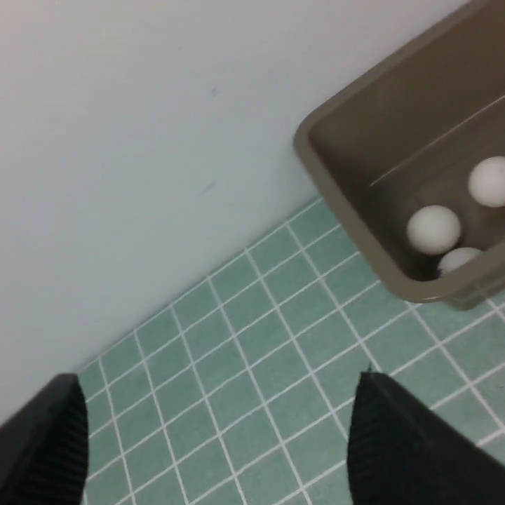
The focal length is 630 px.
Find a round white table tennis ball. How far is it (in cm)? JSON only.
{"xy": [433, 226], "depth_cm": 50.3}
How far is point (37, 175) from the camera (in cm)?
50.7
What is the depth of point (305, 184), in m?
0.61
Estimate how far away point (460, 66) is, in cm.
52.9
